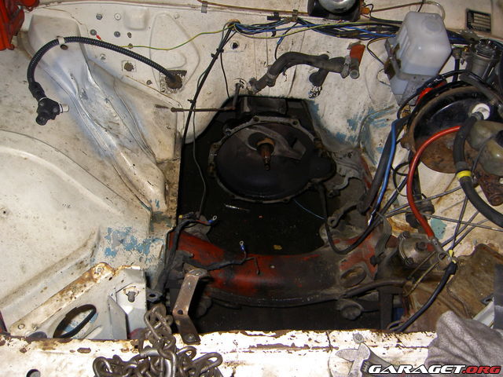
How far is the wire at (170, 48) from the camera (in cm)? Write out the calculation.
Edges: (123, 46), (222, 30)
Real size ≈ 25.8 cm
Apparent size = √((222 - 123)² + (46 - 30)²) = 100 px
Focal length ≈ 490 px
Depth = focal length × real size / apparent size = 490 × 25.8 / 100 = 126.4 cm
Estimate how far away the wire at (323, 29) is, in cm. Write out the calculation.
Edges: (227, 27), (360, 30)
Real size ≈ 33.1 cm
Apparent size = √((360 - 227)² + (30 - 27)²) = 133 px
Depth = focal length × real size / apparent size = 490 × 33.1 / 133 = 121.9 cm
